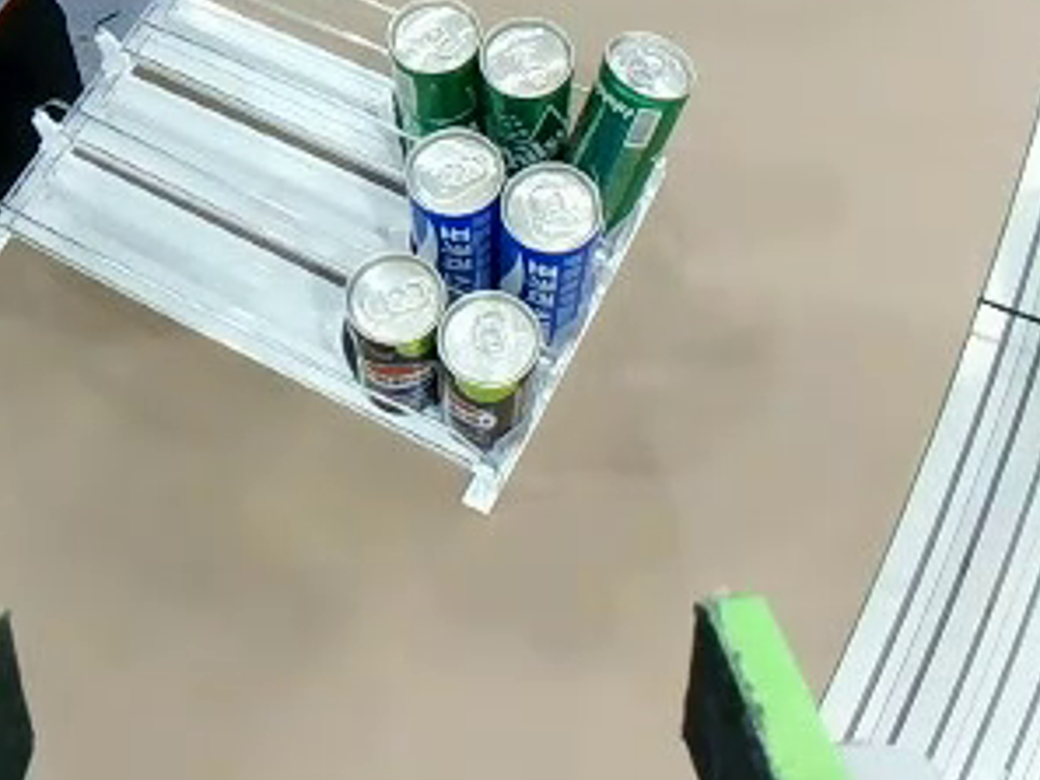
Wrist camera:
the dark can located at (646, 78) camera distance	656 mm
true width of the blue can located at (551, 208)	46 mm
